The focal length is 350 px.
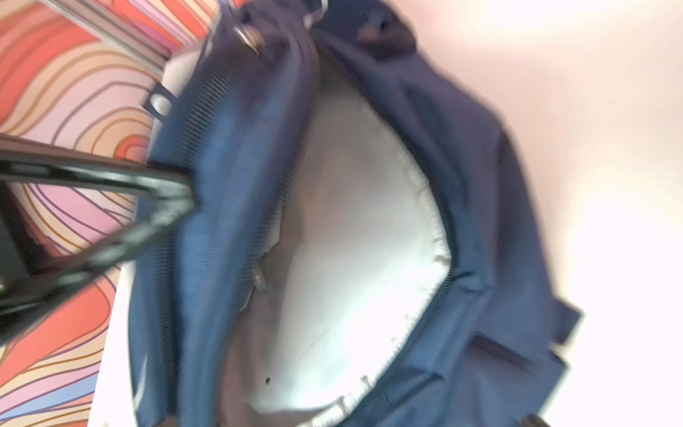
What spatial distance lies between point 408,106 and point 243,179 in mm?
129

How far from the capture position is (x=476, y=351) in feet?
0.651

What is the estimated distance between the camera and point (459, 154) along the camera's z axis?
20.6cm

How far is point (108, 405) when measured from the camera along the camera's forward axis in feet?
1.655

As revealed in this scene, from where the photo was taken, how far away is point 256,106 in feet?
0.453

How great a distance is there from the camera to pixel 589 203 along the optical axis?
24.0 cm

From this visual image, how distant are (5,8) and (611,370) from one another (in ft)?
2.664

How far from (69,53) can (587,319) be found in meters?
0.768

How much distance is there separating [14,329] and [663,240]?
1.073 feet

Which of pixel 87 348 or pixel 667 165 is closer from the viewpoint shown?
pixel 667 165

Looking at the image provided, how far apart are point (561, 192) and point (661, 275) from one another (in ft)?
0.248

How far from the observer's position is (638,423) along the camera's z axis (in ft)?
0.643

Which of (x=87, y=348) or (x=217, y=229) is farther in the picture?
(x=87, y=348)

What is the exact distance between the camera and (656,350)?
20.0 cm

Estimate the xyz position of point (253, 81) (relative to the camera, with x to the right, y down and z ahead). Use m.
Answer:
(-0.035, -0.049, 0.143)

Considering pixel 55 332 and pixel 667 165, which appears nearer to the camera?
pixel 667 165

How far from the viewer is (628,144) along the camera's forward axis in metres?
0.237

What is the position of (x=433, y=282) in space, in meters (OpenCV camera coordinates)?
(0.058, 0.041, 0.214)

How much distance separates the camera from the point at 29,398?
1.704ft

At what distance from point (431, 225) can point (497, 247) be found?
0.139 ft

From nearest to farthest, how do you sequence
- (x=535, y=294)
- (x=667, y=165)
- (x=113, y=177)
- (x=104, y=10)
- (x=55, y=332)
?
(x=113, y=177)
(x=535, y=294)
(x=667, y=165)
(x=55, y=332)
(x=104, y=10)

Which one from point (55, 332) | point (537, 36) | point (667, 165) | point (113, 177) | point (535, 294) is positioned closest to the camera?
point (113, 177)

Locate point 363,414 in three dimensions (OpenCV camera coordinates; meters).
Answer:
(0.014, 0.118, 0.210)
